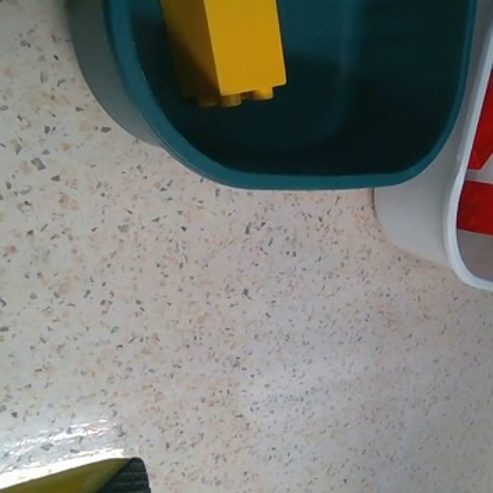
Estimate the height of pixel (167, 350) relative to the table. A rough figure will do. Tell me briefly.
Its height is 0 centimeters.
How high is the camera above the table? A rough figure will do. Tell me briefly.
It's 21 centimeters up.
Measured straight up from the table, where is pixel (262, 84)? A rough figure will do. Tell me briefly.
It's 3 centimeters up.
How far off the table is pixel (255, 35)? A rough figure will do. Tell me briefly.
It's 3 centimeters up.
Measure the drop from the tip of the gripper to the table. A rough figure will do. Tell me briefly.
The drop is 16 centimeters.
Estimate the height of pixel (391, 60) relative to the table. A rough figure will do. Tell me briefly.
Its height is 3 centimeters.
